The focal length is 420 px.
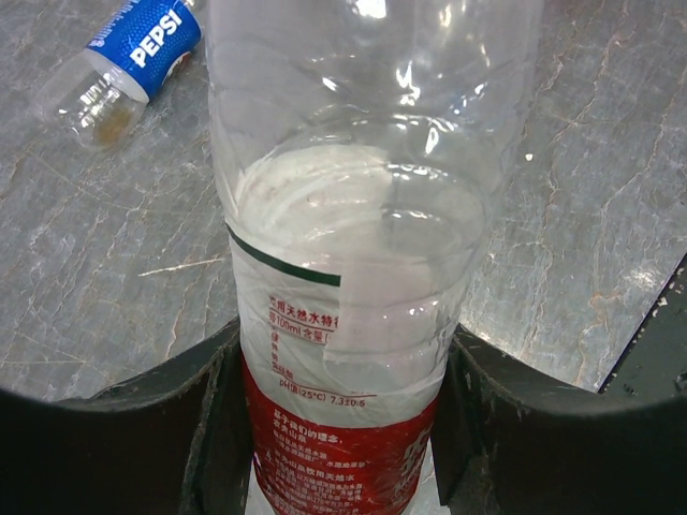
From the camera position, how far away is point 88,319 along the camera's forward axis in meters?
0.326

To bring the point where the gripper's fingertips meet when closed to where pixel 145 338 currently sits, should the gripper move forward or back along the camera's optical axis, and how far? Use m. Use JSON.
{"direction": "forward", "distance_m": 0.173}

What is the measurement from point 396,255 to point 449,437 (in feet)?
0.210

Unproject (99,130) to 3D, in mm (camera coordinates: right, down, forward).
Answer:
(-213, -109, 354)

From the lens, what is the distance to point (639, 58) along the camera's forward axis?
39.5 cm

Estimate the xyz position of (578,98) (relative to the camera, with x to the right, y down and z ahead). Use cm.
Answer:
(20.9, -14.8, 38.3)

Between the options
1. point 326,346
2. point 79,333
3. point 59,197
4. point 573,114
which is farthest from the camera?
point 573,114

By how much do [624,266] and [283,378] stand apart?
0.354 metres

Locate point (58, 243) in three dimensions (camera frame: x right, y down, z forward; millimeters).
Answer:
(-239, -13, 341)

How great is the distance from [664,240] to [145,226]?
43.3 centimetres

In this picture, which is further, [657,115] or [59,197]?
[657,115]

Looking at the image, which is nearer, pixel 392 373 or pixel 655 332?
pixel 392 373

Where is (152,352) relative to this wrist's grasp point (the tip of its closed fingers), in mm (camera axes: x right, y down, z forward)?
(-149, 52, 171)

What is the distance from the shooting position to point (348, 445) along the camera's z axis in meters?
0.088

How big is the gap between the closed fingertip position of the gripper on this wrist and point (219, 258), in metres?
0.217

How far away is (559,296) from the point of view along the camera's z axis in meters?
0.335

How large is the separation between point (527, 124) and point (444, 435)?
337 mm

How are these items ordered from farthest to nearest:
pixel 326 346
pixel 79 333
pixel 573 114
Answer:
1. pixel 573 114
2. pixel 79 333
3. pixel 326 346

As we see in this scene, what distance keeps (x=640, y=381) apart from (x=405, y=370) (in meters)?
0.327

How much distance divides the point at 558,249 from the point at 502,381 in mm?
298

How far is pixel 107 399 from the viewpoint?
0.070 meters

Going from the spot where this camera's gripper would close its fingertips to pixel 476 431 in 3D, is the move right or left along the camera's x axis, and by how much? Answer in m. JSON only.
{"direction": "right", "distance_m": 0.029}

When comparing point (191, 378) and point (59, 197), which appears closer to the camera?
point (191, 378)

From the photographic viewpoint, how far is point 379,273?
69mm

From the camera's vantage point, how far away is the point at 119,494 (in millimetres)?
57

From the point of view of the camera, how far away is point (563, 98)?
382 millimetres

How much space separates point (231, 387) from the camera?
100 mm
